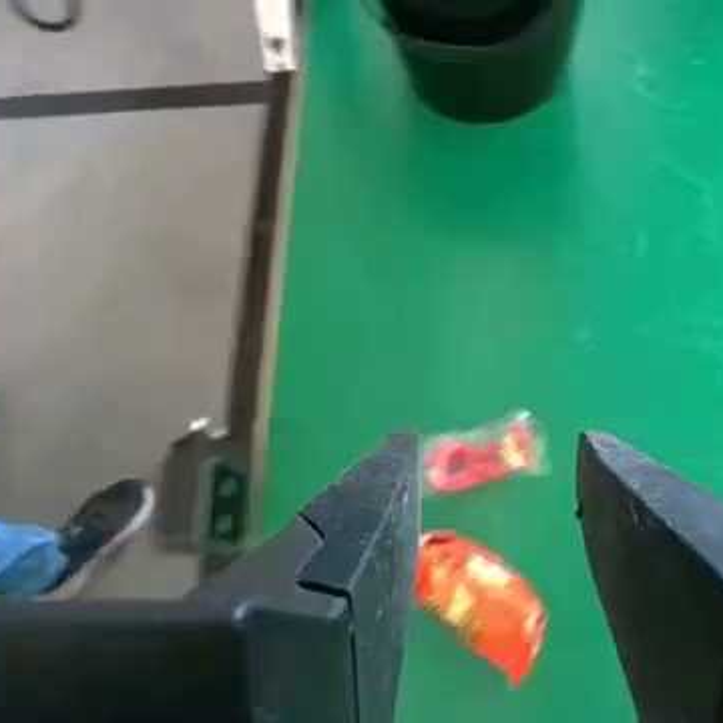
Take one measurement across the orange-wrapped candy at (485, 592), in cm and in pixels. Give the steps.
Actual size ≈ 3.9 cm
Opposite edges: (454, 628), (509, 566)
Size in pixels = √((509 − 454)² + (628 − 566)²) = 83 px
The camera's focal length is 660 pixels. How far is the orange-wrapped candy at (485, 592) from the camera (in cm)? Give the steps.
Depth = focal length × actual size ÷ size in pixels = 660 × 3.9 ÷ 83 = 31.0 cm
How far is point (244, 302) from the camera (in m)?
0.40
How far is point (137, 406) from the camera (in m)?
1.31
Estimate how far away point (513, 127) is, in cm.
42.7
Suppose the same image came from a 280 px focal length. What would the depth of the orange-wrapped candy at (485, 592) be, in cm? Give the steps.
Depth = focal length × actual size ÷ size in pixels = 280 × 3.9 ÷ 83 = 13.2 cm
